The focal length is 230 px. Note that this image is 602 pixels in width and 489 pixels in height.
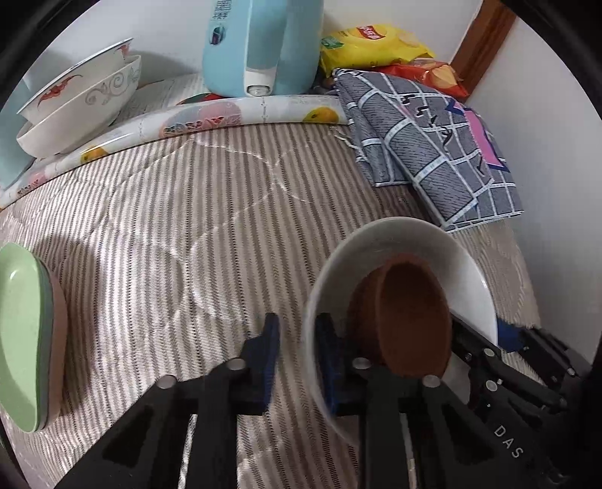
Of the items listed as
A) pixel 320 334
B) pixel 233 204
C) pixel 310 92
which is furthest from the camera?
pixel 310 92

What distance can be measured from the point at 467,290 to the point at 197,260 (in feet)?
0.584

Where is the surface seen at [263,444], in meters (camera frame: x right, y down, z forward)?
(-0.020, 0.112, 0.108)

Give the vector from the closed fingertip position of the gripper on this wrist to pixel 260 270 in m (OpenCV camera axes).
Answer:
(-0.024, -0.029, 0.020)

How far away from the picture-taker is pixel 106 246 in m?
0.134

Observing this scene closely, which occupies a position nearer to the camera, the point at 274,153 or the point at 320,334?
the point at 320,334

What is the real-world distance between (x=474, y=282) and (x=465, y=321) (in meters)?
0.026

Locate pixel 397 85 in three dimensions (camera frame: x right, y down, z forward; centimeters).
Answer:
(10.7, -18.7, 17.6)

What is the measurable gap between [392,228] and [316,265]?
2.47 inches

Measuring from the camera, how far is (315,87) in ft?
0.792

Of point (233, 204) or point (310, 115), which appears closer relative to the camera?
point (233, 204)

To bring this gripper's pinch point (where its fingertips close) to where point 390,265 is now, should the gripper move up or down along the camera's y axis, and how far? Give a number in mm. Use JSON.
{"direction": "up", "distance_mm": 33}

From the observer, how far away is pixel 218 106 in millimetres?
174

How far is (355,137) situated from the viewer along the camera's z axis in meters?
0.198

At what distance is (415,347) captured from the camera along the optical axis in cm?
10.6

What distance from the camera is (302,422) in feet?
0.385

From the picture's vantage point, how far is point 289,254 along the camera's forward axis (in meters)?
0.158

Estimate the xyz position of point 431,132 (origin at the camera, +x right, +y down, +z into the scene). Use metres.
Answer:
(0.145, -0.139, 0.190)

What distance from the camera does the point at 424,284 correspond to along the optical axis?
113 millimetres

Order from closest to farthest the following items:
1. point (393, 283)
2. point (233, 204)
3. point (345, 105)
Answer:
point (393, 283)
point (233, 204)
point (345, 105)

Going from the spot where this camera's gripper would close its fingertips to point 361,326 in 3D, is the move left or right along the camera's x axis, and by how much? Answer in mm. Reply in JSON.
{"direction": "right", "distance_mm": 29}

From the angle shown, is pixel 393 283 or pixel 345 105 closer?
pixel 393 283

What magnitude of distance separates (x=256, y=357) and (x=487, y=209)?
313 millimetres

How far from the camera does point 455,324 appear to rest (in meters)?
0.113

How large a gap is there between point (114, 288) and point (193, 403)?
11.7 centimetres

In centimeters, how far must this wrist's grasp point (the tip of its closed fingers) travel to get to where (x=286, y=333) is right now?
1.4

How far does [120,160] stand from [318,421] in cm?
28.0
